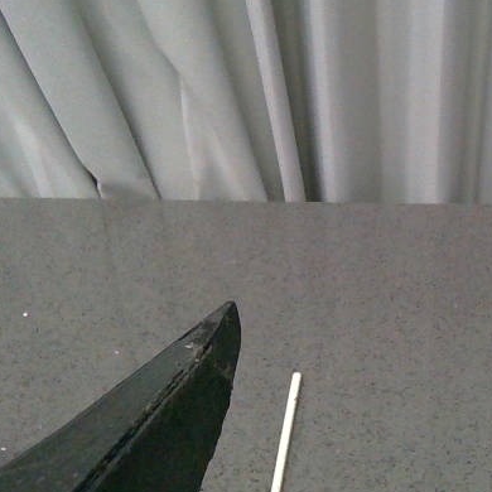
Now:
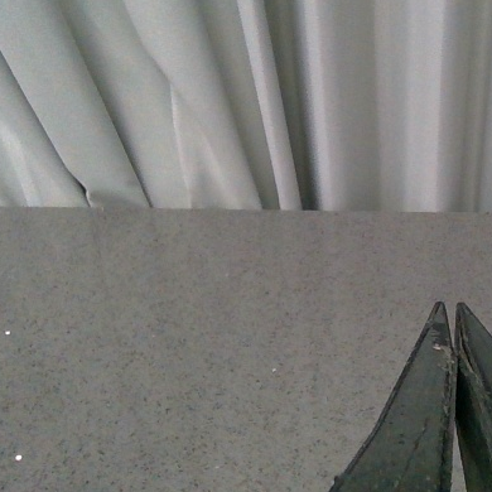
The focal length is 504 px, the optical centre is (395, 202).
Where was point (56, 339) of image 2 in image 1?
[71, 321]
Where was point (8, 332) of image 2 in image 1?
[26, 314]
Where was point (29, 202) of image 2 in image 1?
[42, 193]
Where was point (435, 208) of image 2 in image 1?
[436, 200]
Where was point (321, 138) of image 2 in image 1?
[324, 131]
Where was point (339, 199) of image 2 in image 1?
[342, 191]
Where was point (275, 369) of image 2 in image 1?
[281, 348]
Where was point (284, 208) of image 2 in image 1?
[289, 200]
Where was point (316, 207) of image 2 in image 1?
[319, 198]
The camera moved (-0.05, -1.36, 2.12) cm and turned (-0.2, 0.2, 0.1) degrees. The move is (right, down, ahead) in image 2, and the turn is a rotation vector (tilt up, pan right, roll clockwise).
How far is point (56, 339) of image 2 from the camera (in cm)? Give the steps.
In image 1: (71, 321)
Lens distortion: too large to triangulate
Depth: about 47.5 cm
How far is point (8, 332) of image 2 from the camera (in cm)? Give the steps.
In image 1: (26, 314)
Lens distortion: too large to triangulate
Depth: about 48.3 cm
